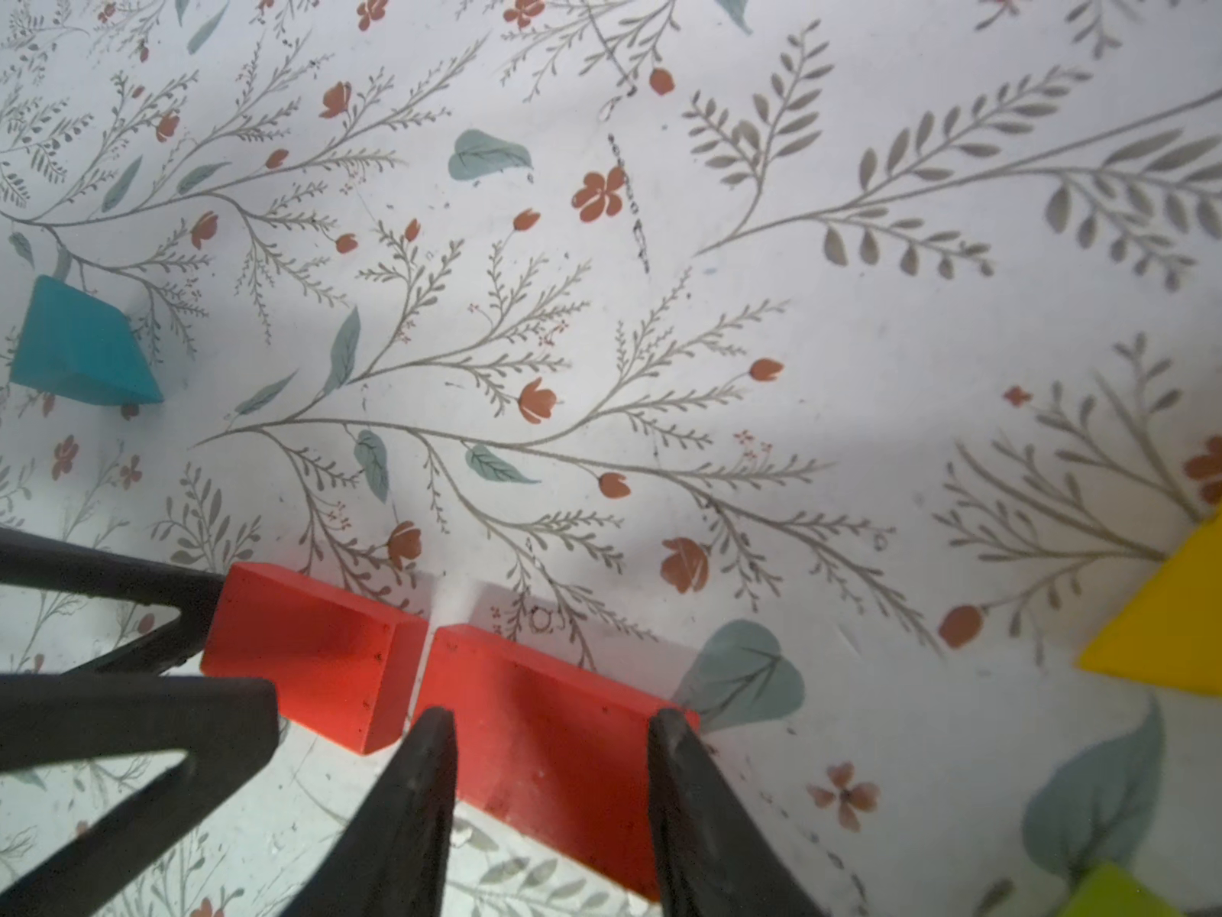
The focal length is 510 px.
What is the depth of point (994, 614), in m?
0.098
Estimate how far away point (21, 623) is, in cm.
19.9
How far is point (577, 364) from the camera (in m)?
0.142
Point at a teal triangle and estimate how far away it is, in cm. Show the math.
Pixel: (78, 350)
Edges: (81, 402), (108, 304)
Apparent size = √((108 − 81)² + (402 − 304)²) = 102 px
Actual size ≈ 4.0 cm
Depth = focal length × actual size ÷ apparent size = 510 × 4.0 ÷ 102 = 20.0 cm
